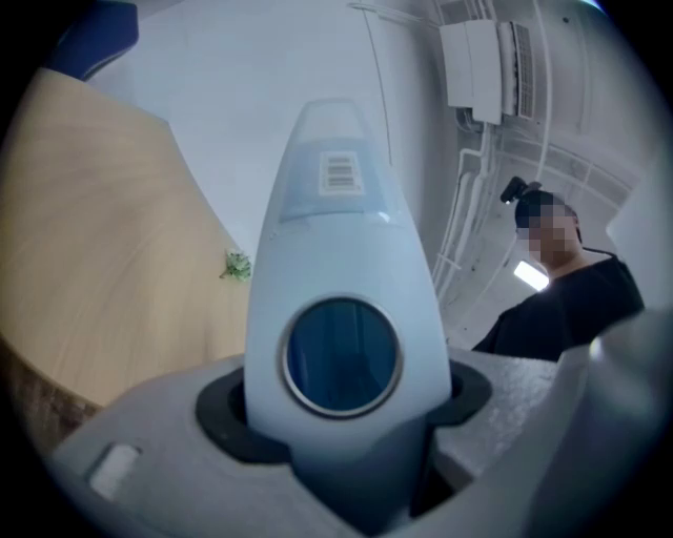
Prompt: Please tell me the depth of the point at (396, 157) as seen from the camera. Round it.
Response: 132 cm

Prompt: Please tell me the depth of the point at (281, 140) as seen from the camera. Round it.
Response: 79 cm

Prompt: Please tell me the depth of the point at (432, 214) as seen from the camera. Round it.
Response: 225 cm

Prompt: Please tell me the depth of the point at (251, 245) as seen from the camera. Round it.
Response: 104 cm

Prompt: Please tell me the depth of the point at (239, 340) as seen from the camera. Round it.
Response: 55 cm

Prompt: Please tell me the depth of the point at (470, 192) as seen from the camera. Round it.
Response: 136 cm

